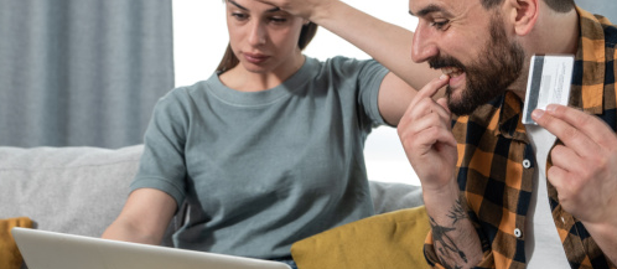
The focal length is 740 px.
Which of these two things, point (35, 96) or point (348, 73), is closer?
point (348, 73)

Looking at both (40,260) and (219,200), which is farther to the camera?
(219,200)

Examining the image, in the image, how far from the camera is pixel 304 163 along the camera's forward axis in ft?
4.92

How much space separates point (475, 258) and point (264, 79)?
2.05ft

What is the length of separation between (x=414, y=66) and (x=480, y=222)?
303 millimetres

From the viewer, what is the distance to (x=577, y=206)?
91cm

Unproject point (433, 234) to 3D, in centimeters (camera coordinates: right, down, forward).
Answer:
(21, 17, 123)

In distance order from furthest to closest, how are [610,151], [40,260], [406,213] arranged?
[406,213], [40,260], [610,151]

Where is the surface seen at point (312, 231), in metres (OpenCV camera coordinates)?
(0.01, 0.20, 1.54)

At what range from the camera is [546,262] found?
1.16 meters

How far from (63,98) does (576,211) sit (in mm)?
2059

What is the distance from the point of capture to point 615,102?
1088 mm

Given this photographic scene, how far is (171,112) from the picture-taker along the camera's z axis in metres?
1.59

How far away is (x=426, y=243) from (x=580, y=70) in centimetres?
39

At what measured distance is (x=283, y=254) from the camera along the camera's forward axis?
1.52 m

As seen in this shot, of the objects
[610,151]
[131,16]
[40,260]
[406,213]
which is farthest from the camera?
[131,16]

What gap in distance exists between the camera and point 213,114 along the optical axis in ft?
5.21

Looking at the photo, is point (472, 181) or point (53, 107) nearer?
point (472, 181)

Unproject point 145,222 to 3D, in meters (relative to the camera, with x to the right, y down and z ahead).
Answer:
(-0.32, 0.17, 1.48)

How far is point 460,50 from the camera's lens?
1123 millimetres

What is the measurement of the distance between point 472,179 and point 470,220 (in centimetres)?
8

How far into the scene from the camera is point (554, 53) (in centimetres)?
115

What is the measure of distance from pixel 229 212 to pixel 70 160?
496mm
